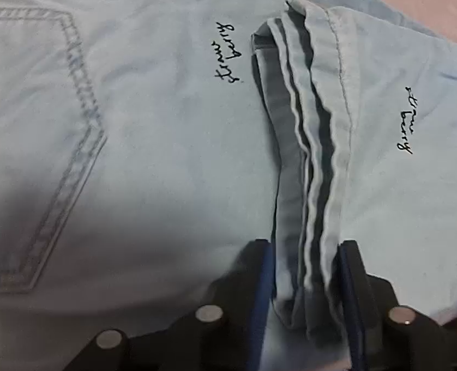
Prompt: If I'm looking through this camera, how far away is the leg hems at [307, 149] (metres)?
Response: Approx. 0.122 m.

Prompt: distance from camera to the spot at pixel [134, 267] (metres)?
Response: Approx. 0.106 m.

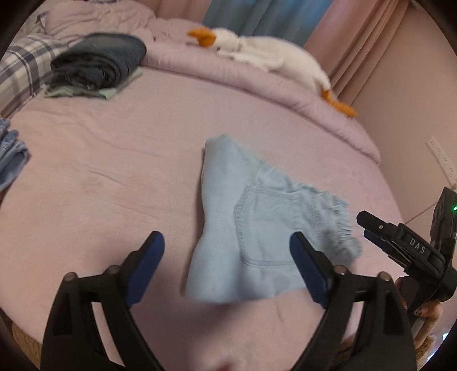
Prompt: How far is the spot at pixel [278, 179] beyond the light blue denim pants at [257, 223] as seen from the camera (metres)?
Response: Approx. 0.045 m.

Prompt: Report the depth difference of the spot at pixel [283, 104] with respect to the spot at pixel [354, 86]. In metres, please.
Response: Approx. -0.578 m.

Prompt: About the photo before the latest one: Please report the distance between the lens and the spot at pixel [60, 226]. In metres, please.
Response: Approx. 0.103 m.

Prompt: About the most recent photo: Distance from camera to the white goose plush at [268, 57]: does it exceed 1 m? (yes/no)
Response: No.

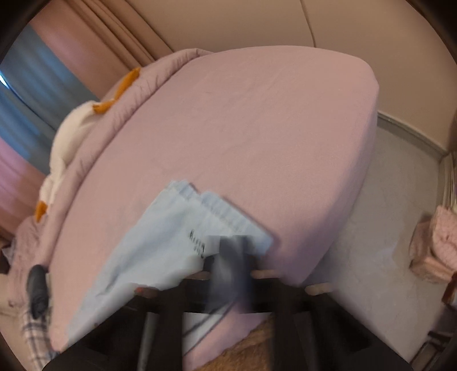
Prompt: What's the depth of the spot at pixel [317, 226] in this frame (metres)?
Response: Approx. 0.124 m.

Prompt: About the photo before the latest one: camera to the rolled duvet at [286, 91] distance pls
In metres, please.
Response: Approx. 0.553 m.

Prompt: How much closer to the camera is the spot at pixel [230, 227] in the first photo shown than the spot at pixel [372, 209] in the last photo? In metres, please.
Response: 0.326 m.

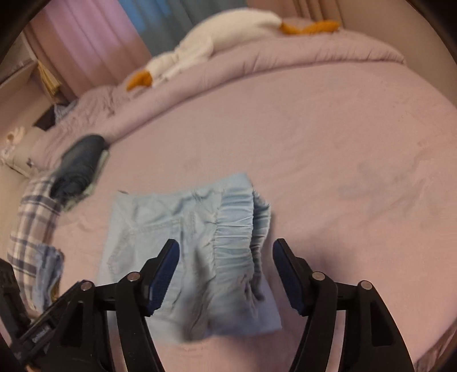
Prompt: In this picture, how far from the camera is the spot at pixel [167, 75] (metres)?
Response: Approx. 0.513 m.

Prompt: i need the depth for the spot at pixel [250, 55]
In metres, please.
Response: Approx. 0.398 m.

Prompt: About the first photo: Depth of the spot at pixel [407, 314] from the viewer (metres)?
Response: Approx. 0.070 m.

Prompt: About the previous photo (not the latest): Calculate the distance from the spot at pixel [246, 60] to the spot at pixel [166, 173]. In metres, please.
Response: Approx. 0.300 m.

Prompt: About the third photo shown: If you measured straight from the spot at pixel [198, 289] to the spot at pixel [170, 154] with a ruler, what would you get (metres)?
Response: Approx. 0.213 m.

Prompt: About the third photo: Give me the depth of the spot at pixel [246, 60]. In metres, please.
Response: Approx. 0.298 m.

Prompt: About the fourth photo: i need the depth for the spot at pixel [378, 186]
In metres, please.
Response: Approx. 0.157 m.

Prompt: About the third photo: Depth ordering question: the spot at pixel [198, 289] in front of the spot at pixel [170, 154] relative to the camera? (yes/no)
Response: Yes.

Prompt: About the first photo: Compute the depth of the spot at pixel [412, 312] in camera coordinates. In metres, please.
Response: Approx. 0.070 m.

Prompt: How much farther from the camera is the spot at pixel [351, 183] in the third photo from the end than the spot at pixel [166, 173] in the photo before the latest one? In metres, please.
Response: 0.170 m.

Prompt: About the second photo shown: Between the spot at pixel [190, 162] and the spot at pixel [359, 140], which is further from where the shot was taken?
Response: The spot at pixel [359, 140].

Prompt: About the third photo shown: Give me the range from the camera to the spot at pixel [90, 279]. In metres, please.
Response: Approx. 0.229 m.

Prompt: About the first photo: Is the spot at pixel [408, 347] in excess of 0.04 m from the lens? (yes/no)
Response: Yes.

